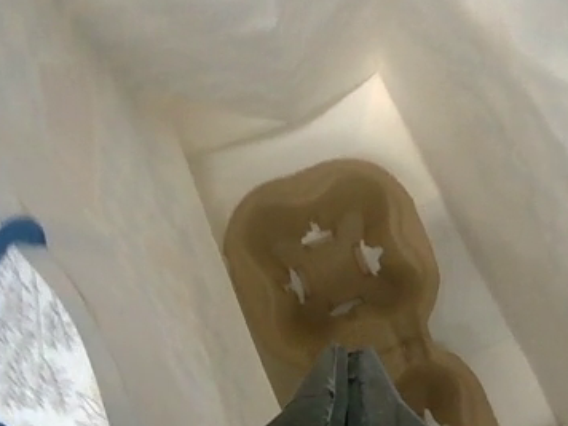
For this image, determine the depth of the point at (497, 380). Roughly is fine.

16 in

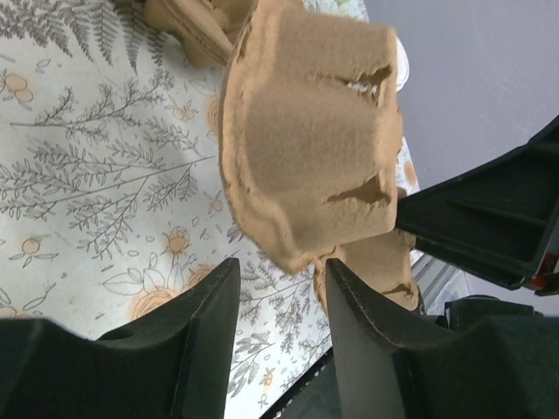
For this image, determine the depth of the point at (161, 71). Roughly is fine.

11 in

